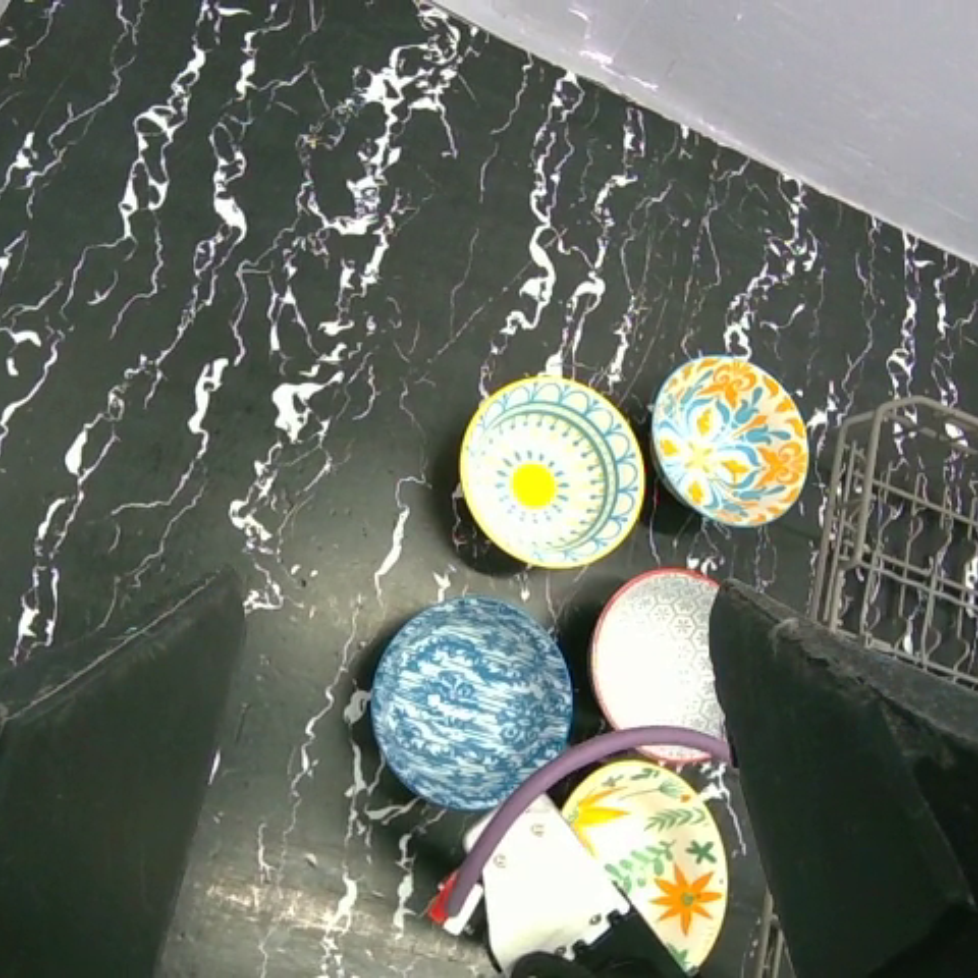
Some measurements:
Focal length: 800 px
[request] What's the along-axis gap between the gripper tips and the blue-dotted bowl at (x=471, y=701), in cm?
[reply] 14.1
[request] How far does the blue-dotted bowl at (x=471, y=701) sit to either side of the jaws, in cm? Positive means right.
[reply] -0.6
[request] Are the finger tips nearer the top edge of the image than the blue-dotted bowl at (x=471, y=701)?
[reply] yes
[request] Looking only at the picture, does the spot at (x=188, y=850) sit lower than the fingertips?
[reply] yes
